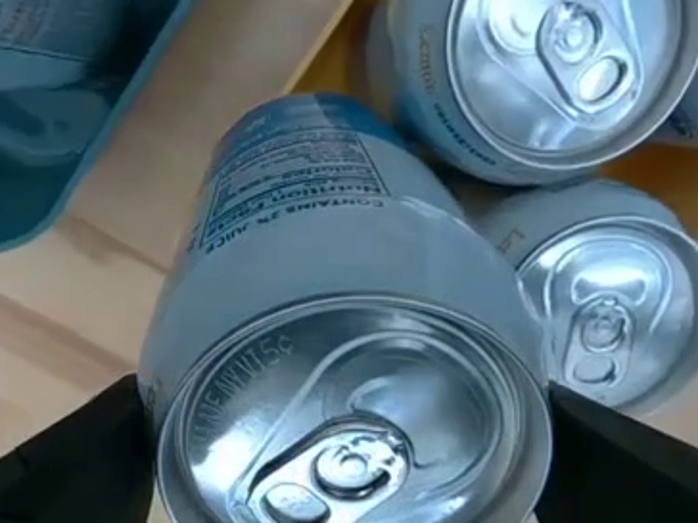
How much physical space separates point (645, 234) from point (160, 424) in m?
0.118

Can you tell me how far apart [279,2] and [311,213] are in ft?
0.583

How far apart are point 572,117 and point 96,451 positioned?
119 millimetres

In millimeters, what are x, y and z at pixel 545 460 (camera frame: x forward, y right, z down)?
(89, 27, 28)

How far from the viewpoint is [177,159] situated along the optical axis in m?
0.249

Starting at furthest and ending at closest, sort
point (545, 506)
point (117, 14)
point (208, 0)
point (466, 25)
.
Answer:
point (208, 0) > point (117, 14) > point (466, 25) > point (545, 506)

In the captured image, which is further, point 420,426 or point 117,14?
point 117,14

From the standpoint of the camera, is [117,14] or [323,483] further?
[117,14]

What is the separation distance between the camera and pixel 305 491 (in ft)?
0.277

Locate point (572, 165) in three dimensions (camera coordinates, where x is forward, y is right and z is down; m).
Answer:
(0.146, 0.050, -0.021)

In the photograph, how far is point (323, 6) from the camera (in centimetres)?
24.3

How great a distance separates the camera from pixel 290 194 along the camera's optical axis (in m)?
0.097

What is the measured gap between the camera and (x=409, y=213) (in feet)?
0.304

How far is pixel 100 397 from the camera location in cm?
9.0

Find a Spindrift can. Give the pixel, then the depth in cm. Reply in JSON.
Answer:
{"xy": [336, 418], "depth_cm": 8.2}

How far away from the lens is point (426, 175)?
0.116 meters

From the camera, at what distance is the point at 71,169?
0.229 meters

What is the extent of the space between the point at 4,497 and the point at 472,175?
124 mm
